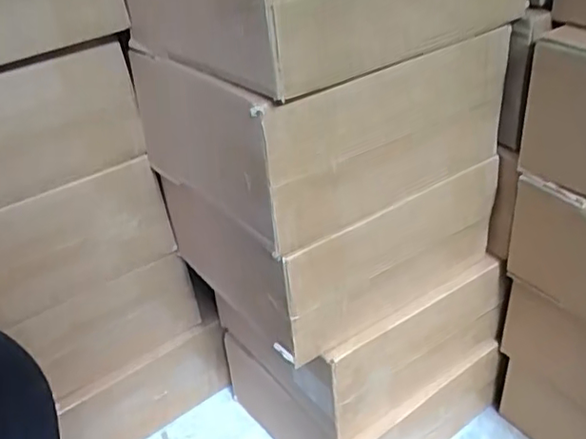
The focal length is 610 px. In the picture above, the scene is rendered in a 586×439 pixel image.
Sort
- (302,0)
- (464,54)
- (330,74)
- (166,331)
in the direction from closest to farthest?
(302,0) < (330,74) < (464,54) < (166,331)

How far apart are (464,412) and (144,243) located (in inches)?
17.58

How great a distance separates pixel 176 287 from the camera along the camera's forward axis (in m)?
0.73

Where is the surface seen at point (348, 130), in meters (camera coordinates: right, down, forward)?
(0.042, -0.067, 0.461)

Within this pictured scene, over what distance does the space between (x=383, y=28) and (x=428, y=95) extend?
7.9 centimetres

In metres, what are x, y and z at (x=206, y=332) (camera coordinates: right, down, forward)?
(-0.111, 0.145, 0.783)

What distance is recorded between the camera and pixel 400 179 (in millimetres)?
522

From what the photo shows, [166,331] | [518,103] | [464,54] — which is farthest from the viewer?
[166,331]

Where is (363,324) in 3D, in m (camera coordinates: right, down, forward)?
(0.068, 0.100, 0.580)

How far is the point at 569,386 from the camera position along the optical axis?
68.6 centimetres

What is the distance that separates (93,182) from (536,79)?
42.7 centimetres

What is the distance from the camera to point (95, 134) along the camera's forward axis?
567 millimetres

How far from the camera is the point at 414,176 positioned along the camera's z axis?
1.748 feet

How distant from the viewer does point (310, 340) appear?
0.54m

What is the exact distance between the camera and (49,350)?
0.67m

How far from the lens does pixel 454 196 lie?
578 millimetres

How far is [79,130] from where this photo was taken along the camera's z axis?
55.9 centimetres

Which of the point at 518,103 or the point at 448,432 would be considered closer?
the point at 518,103

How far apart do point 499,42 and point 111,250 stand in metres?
0.44

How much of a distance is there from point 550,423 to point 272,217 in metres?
0.50

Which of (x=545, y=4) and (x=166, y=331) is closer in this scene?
(x=545, y=4)

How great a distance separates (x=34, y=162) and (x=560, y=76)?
479 mm
